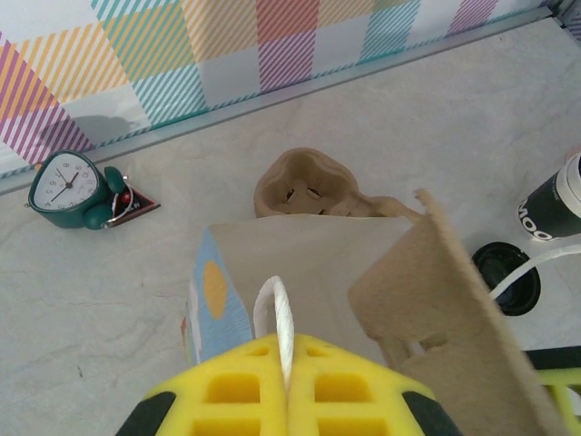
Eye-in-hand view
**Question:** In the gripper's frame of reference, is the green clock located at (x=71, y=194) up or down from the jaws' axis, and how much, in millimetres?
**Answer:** 85 down

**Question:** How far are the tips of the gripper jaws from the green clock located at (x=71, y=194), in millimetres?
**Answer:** 418

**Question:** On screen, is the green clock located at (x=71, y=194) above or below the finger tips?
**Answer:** above

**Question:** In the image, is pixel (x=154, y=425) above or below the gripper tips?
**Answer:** below

